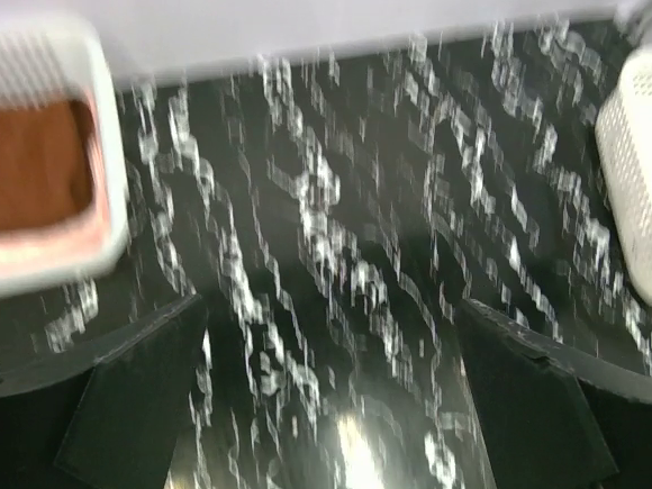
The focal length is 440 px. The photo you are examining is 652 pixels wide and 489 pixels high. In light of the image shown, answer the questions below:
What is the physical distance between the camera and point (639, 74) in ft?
1.850

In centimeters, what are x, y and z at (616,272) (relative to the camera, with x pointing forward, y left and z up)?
(53.4, -36.3, -3.5)

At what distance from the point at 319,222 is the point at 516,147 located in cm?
29.6

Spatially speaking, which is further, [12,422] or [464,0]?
[464,0]

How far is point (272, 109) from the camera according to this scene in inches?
22.11

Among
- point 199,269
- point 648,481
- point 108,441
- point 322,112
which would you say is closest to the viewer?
point 648,481

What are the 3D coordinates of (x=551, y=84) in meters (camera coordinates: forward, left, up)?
(0.642, -0.334, 0.237)

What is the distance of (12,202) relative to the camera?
17.07 inches

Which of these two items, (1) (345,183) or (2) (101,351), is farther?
(1) (345,183)

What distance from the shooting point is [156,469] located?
4.36 inches

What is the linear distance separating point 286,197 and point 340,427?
0.853ft

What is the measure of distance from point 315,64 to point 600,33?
481mm

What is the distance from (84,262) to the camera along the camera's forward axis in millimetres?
413

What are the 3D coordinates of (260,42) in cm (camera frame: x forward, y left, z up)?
(55.3, 8.2, 25.3)

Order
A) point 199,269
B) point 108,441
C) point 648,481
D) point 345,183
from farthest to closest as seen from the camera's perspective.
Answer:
1. point 345,183
2. point 199,269
3. point 108,441
4. point 648,481

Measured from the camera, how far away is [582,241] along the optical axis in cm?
54.5

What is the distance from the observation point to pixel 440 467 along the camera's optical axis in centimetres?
42.5

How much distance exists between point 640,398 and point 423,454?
0.408 m

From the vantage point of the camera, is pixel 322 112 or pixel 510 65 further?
pixel 510 65

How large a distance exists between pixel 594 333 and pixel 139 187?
0.550 meters

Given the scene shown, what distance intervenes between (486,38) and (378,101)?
0.224 metres

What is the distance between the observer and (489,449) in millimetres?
116

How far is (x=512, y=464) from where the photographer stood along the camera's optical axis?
101 mm
